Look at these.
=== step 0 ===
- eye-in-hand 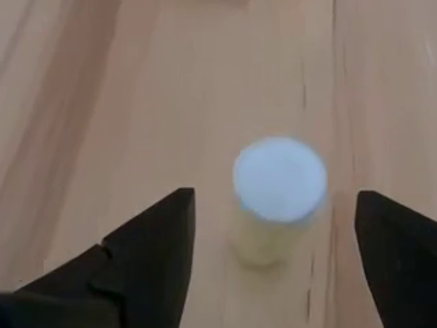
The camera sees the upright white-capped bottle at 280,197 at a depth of 12.1 cm.
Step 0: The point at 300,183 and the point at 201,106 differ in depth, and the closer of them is the point at 300,183.
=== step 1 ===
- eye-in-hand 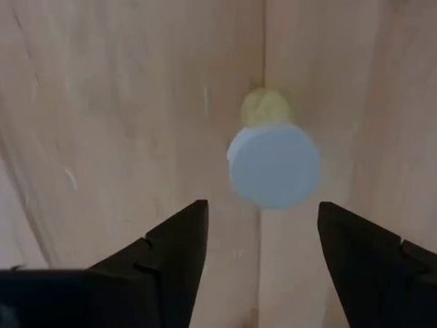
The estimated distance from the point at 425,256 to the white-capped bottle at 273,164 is 4.8 cm.
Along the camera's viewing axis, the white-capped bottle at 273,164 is 9.4 cm out.
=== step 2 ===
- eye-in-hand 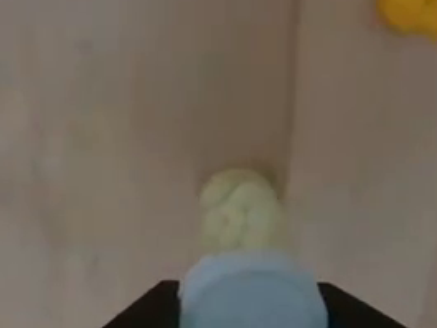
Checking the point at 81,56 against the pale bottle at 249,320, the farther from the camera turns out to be the point at 81,56.
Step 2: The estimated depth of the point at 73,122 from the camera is 15.0 cm.
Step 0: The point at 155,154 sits 19.9 cm from the camera.
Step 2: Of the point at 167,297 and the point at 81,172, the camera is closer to the point at 167,297.
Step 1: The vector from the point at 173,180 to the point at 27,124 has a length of 7.9 cm.
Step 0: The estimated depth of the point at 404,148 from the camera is 20.0 cm.
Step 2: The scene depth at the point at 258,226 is 14.7 cm.
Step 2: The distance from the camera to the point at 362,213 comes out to 16.0 cm.
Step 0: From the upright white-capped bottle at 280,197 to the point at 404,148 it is 10.6 cm.
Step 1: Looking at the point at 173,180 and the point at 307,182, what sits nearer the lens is the point at 307,182.
